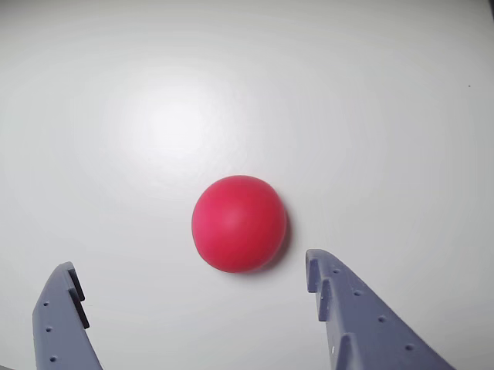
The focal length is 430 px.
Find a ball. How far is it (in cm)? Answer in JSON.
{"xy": [238, 224], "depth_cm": 23.3}
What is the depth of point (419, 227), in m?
0.297
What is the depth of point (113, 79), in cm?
30.4
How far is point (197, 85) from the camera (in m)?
0.305
